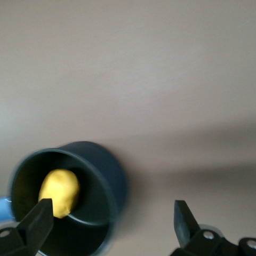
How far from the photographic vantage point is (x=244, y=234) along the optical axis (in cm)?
30.2

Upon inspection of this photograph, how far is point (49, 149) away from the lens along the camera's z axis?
0.891ft

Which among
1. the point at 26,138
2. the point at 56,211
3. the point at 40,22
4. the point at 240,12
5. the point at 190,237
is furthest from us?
the point at 26,138

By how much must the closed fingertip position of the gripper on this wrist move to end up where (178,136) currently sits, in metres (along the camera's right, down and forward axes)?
(0.087, -0.048, 0.150)

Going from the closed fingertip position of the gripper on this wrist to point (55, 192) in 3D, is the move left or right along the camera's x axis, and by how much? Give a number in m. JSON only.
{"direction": "left", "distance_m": 0.099}

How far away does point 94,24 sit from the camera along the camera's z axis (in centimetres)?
32.9

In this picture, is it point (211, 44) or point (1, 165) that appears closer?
point (211, 44)

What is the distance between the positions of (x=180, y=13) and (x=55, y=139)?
286 mm

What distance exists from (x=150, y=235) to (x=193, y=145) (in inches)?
6.66

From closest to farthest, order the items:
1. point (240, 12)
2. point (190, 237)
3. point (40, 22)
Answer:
1. point (190, 237)
2. point (240, 12)
3. point (40, 22)

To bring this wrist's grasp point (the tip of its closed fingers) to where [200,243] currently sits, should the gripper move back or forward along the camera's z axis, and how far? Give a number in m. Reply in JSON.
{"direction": "back", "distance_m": 0.065}

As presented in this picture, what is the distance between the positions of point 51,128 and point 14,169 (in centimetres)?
12.1

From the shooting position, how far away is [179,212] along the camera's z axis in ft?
0.428

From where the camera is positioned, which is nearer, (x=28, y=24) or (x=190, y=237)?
(x=190, y=237)

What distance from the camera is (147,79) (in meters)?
0.316

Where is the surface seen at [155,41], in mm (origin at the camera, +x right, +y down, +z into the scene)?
(41, -128, 306)

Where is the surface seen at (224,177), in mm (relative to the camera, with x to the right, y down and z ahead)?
(143, 74, 302)

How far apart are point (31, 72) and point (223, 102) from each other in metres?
0.322

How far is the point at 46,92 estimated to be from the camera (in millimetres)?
365

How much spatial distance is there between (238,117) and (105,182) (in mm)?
203

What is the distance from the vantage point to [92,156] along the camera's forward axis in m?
0.286

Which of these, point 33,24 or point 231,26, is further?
point 33,24

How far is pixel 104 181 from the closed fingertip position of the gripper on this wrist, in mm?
90

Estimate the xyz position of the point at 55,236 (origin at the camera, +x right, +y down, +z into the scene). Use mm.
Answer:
(-108, 162, 305)

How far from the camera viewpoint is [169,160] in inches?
12.59

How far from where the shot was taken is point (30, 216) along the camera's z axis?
12.3 cm

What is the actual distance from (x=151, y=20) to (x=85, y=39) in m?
0.111
